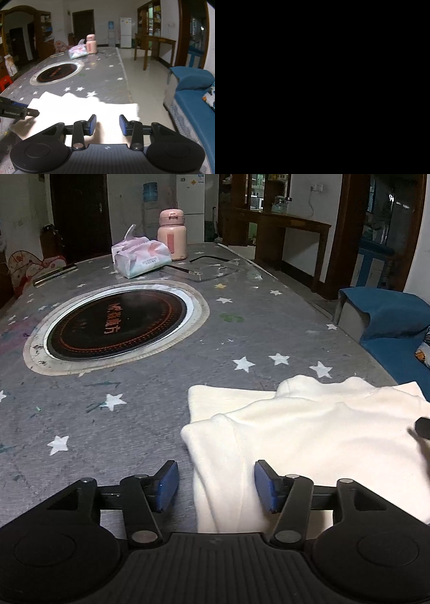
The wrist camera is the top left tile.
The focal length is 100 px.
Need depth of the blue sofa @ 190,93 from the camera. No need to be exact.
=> around 72 cm
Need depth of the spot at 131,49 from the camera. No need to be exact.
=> around 389 cm
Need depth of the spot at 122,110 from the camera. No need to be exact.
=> around 20 cm
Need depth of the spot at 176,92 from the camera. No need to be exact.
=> around 78 cm
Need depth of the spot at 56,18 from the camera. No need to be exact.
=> around 285 cm
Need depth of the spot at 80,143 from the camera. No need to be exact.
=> around 6 cm
